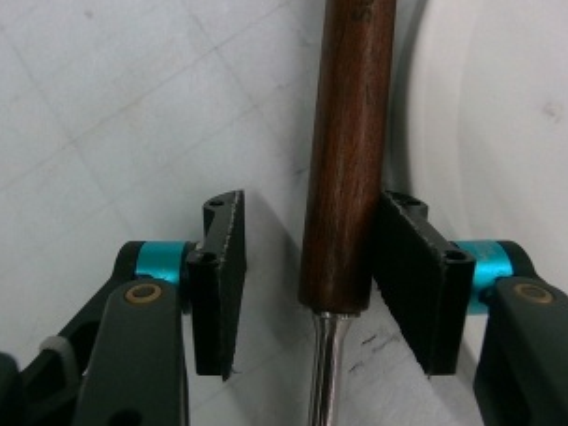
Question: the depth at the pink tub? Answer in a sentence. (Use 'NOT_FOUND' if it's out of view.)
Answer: NOT_FOUND

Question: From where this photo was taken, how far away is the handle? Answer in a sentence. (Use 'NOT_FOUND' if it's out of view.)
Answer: The handle appears at a camera distance of 9 cm.

